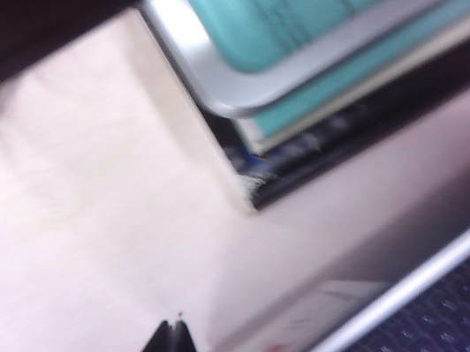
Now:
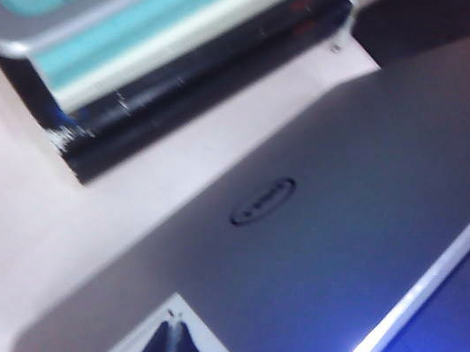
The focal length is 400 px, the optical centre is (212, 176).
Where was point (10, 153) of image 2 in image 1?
[182, 174]
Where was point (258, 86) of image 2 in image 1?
[442, 113]
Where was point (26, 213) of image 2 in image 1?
[198, 235]
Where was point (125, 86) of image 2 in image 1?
[316, 125]
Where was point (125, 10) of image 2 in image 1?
[349, 61]
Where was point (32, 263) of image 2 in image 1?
[204, 285]
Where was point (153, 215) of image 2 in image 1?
[319, 250]
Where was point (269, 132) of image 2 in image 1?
[449, 168]
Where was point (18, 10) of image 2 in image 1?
[238, 62]
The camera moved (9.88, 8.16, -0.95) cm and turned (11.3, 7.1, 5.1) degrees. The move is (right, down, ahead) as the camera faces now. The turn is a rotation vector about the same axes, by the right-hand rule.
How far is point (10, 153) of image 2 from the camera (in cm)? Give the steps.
Match in image 1: (182, 174)
Lens distortion: small
Without the rotation = (182, 174) rotated by (-11.3, -7.1, -5.1) degrees = (134, 260)
Parallax in x = 134 − 10 = 124 px
Pixels from centre = 134 − 212 = -78 px
Depth = (focal length × move right − pixels from centre × move ahead) / parallax = (400 × 9.88 − (-78) × (-0.95)) / 124 = (3952 − 74.1) / 124 = 3877.9 / 124 = 31.3 cm
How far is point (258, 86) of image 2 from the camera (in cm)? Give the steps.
Match in image 1: (442, 113)
Lens distortion: small
Without the rotation = (442, 113) rotated by (-11.3, -7.1, -5.1) degrees = (375, 177)
Parallax in x = 375 − 258 = 117 px
Pixels from centre = 375 − 212 = 163 px
Depth = (focal length × move right − pixels from centre × move ahead) / parallax = (400 × 9.88 − 163 × (-0.95)) / 117 = (3952 − (-154.85)) / 117 = 4106.85 / 117 = 35.1 cm
